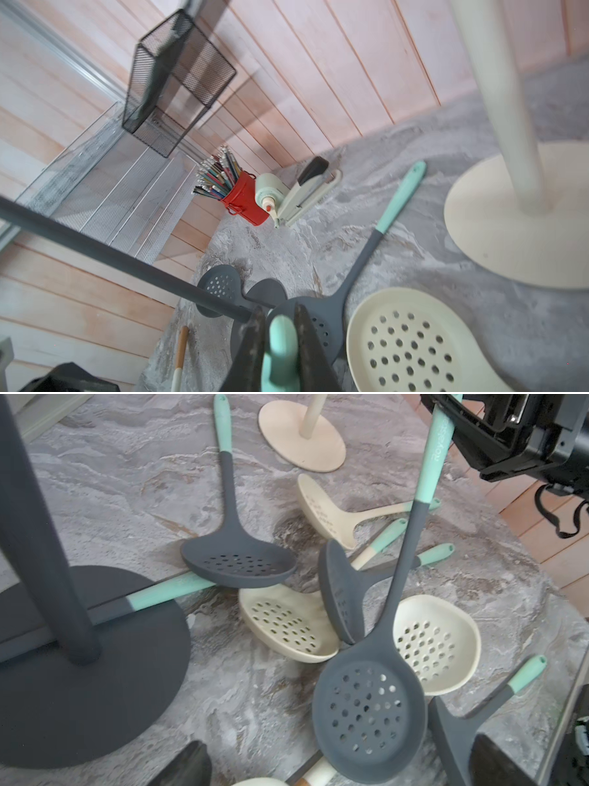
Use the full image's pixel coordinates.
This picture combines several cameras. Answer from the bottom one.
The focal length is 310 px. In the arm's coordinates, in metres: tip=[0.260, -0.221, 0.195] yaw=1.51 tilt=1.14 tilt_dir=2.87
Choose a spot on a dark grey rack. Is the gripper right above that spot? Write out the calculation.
Dark grey rack: pixel (27, 508)
Where the gripper would land: (249, 784)
Error right in the picture: about -0.115 m
Error up in the picture: about 0.069 m
Picture right, in the arm's axes = (cos(yaw), sin(yaw)) = (cos(1.51), sin(1.51)) = (0.061, 0.998)
Picture up, in the arm's axes = (-sin(yaw), cos(yaw)) = (-0.998, 0.061)
Move = error right * picture right + error up * picture up = -0.115 * (0.061, 0.998) + 0.069 * (-0.998, 0.061) = (-0.076, -0.111) m
New position = tip + move = (0.260, -0.221) + (-0.076, -0.111) = (0.184, -0.332) m
Distance to move = sqrt((-0.076)^2 + (-0.111)^2) = 0.135 m
Lined up (within 0.02 m)? 0.135 >= 0.02, so no
